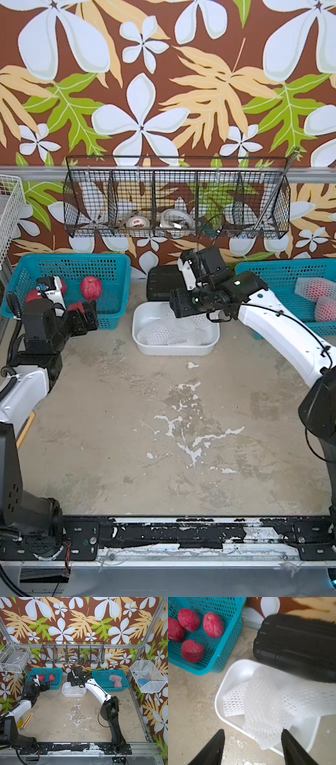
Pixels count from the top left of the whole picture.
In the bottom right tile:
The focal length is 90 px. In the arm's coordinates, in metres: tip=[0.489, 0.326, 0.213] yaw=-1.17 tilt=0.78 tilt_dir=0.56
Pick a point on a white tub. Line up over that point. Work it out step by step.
White tub: at (234, 666)
Where the gripper would land: (263, 720)
Offset right in the image ≈ -0.073 m
Offset up in the image ≈ 0.137 m
Image right, in the arm's axes = (cos(yaw), sin(yaw)) = (cos(-1.17), sin(-1.17)) = (0.390, -0.921)
Image up, in the arm's axes = (-sin(yaw), cos(yaw)) = (0.921, 0.390)
Move = offset right × image right + offset up × image up = -0.073 × (0.390, -0.921) + 0.137 × (0.921, 0.390) = (0.098, 0.121) m
New position = tip + move = (0.489, 0.326) + (0.098, 0.121) = (0.587, 0.447) m
Distance to move = √(0.098² + 0.121²) = 0.156 m
Lined up before the move (within 0.02 m)? 0.156 ≥ 0.02, so no
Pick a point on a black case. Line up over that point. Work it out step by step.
Black case: at (303, 645)
Where the gripper would land: (263, 720)
Offset right in the image ≈ 0.113 m
Offset up in the image ≈ 0.177 m
Image right, in the arm's axes = (cos(yaw), sin(yaw)) = (cos(-1.17), sin(-1.17)) = (0.390, -0.921)
Image up, in the arm's axes = (-sin(yaw), cos(yaw)) = (0.921, 0.390)
Move = offset right × image right + offset up × image up = 0.113 × (0.390, -0.921) + 0.177 × (0.921, 0.390) = (0.207, -0.035) m
New position = tip + move = (0.489, 0.326) + (0.207, -0.035) = (0.696, 0.291) m
Distance to move = √(0.207² + (-0.035)²) = 0.210 m
Lined up before the move (within 0.02 m)? 0.210 ≥ 0.02, so no
